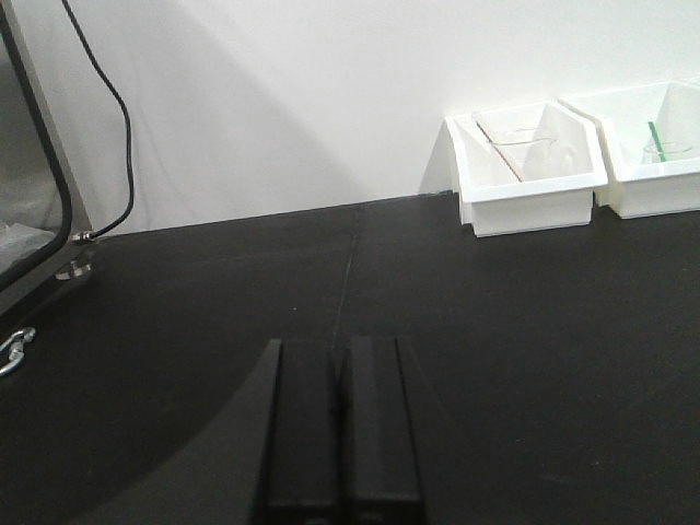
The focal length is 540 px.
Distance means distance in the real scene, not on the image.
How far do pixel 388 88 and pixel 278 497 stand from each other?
780 millimetres

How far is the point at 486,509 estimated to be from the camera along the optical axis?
2.59 inches

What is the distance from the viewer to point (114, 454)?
1.325 feet

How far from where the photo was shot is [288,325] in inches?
21.13

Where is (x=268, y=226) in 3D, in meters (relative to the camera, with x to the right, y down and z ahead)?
(-0.105, -0.018, 0.834)

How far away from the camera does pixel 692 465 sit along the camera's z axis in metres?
0.300

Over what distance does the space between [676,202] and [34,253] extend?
29.75 inches

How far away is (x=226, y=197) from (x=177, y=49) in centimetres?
23.6

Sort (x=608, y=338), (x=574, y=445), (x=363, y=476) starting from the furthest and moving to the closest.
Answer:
(x=608, y=338)
(x=574, y=445)
(x=363, y=476)

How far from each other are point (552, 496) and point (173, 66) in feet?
2.481

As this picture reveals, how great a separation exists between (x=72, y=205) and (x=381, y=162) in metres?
0.450

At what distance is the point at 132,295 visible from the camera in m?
0.683

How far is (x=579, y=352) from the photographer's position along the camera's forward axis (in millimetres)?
412

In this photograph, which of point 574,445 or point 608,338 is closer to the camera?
point 574,445

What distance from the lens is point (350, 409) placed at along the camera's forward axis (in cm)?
8.9

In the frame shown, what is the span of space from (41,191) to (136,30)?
0.911 feet

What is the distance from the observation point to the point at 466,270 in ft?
1.880

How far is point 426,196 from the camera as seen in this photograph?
836 millimetres

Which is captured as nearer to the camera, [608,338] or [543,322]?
[608,338]

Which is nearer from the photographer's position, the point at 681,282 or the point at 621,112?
the point at 681,282

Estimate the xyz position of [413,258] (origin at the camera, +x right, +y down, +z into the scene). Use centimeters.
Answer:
(9.0, 2.4, 62.9)

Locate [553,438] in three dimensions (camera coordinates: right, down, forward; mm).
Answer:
(135, 124, 338)

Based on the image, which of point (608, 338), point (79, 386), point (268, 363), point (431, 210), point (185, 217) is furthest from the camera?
point (185, 217)
